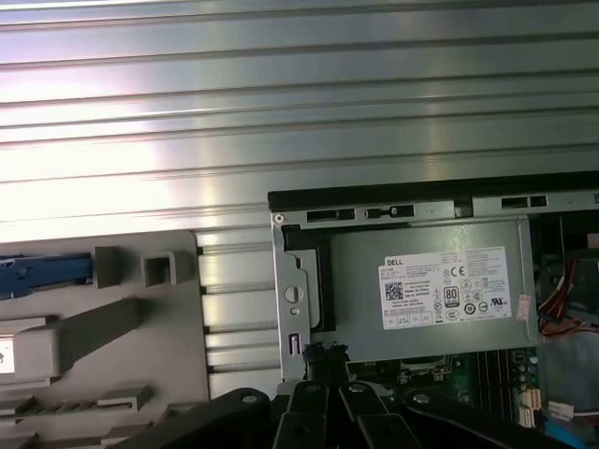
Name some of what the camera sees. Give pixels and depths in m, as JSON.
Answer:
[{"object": "disk", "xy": [40, 271], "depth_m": 0.259}, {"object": "grey moulded fixture", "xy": [117, 323], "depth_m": 0.319}, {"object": "slatted metal table", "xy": [282, 94], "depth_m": 0.376}]

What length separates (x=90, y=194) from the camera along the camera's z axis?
36.7 cm

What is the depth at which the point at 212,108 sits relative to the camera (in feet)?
1.224

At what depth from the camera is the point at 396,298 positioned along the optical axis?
0.709ft

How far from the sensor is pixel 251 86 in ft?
1.229

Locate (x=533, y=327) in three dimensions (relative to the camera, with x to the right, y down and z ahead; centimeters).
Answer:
(14.0, 5.9, 21.8)

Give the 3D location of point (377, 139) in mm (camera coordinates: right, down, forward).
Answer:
(80, -91, 377)

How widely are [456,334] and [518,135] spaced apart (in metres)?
0.266

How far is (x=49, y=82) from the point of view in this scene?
0.369m

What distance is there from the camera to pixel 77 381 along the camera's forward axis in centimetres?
35.5

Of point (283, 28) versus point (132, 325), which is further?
point (283, 28)

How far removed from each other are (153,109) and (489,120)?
34.4cm

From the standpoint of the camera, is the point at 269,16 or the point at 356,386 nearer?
the point at 356,386

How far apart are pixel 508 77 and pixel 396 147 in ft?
0.464

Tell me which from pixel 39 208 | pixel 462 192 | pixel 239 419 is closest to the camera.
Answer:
pixel 239 419

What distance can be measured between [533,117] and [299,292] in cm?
34.0

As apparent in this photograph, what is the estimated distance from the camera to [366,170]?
0.376 meters

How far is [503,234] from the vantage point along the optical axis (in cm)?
21.8
